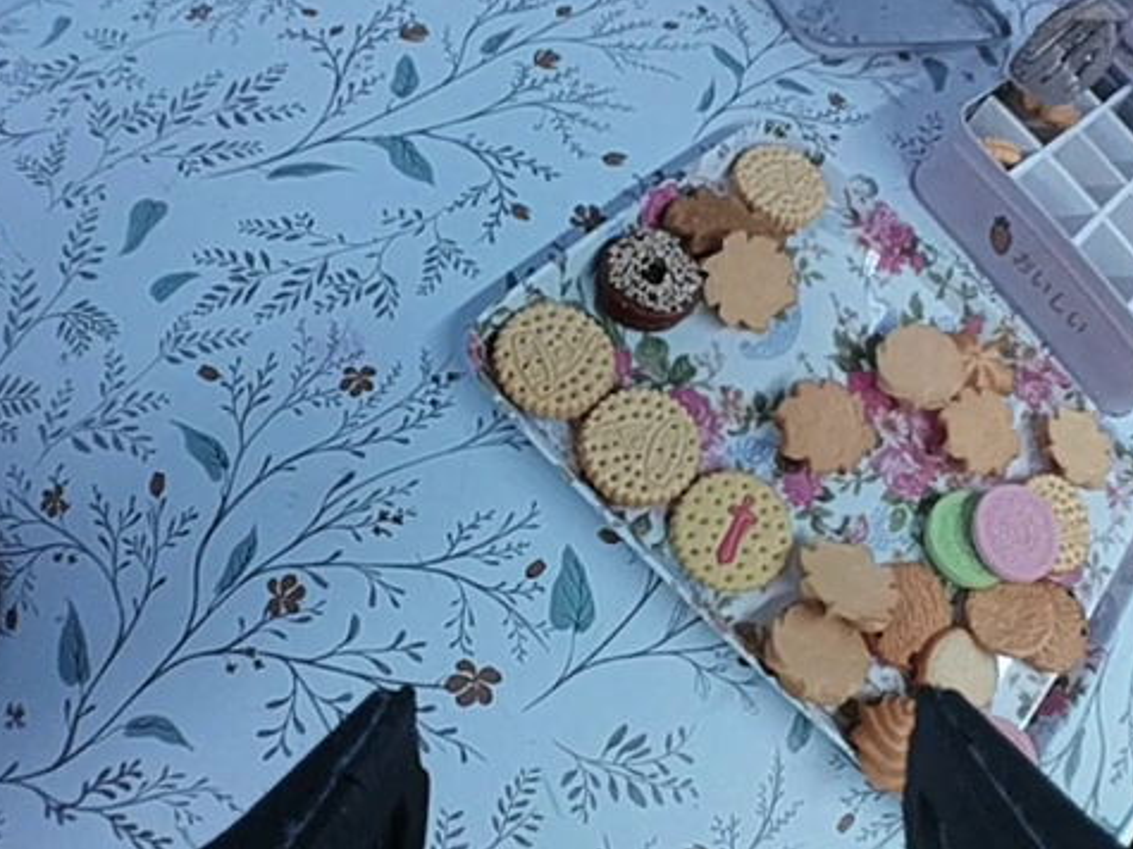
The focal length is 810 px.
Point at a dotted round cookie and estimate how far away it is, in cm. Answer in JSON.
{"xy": [640, 442], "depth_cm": 31.0}
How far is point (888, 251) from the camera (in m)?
0.397
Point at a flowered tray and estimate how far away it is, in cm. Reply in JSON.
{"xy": [874, 275], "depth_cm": 38.9}
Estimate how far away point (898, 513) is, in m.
0.330
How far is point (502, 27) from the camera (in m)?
0.418
